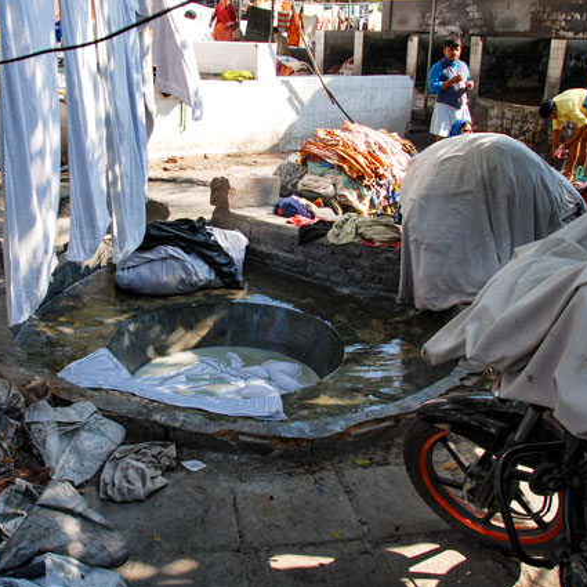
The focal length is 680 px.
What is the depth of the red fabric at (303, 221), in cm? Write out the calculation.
Edge pixels: (285, 221), (320, 220)
Actual size ≈ 37.2 cm
Size in pixels = √((320 - 285)² + (221 - 220)²) = 35 px
Distance from the camera = focal length · actual size / size in pixels = 680 · 37.2 / 35 = 722.7 cm
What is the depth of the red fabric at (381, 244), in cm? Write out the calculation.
Edge pixels: (361, 243), (401, 244)
Actual size ≈ 37.6 cm
Size in pixels = √((401 - 361)² + (244 - 243)²) = 40 px
Distance from the camera = focal length · actual size / size in pixels = 680 · 37.6 / 40 = 639.2 cm
